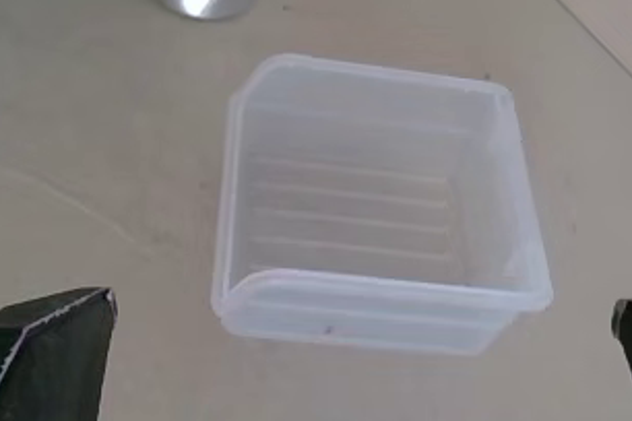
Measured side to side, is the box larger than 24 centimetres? nope
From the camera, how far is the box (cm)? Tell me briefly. 31.9 centimetres or so.
